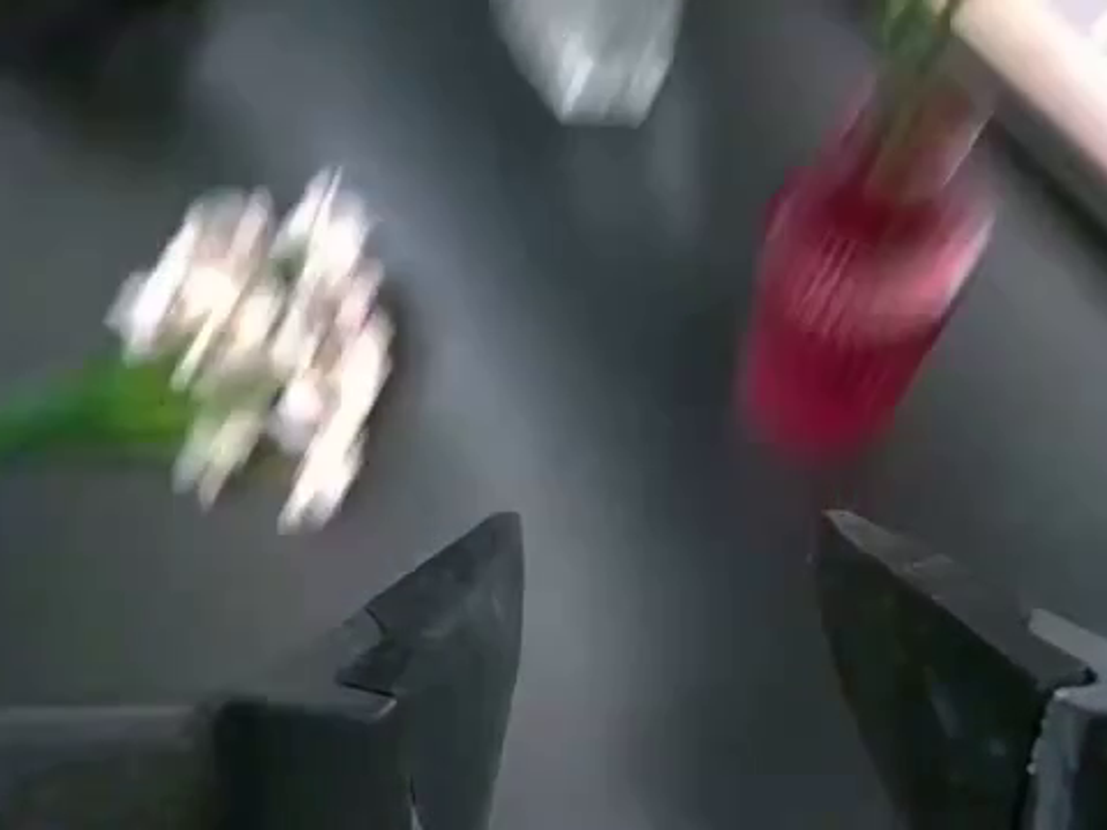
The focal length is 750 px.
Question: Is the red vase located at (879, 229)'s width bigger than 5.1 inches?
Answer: no

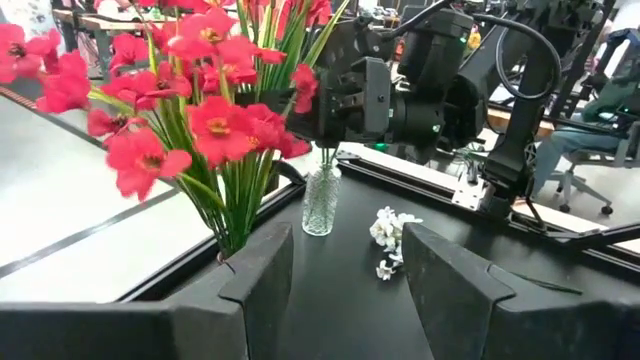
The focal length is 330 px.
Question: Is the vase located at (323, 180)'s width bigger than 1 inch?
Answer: yes

